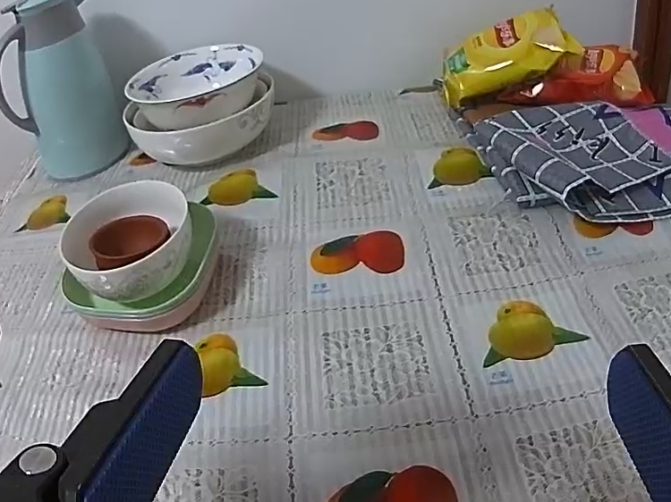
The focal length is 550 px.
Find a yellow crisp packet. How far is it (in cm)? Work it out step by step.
Location: (521, 46)
Edges: (443, 79), (563, 31)
Size in pixels = sqrt((563 - 443)**2 + (79 - 31)**2) = 129 px
True size ~ 16.3 cm
Depth = focal length * true size / size in pixels = 550 * 16.3 / 129 = 69.5 cm
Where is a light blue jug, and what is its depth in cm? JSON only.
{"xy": [73, 115], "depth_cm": 58.8}
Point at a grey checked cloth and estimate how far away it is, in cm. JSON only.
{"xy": [610, 163], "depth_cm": 54.3}
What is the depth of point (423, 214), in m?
0.54
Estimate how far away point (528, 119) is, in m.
0.60
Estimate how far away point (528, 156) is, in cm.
51.8
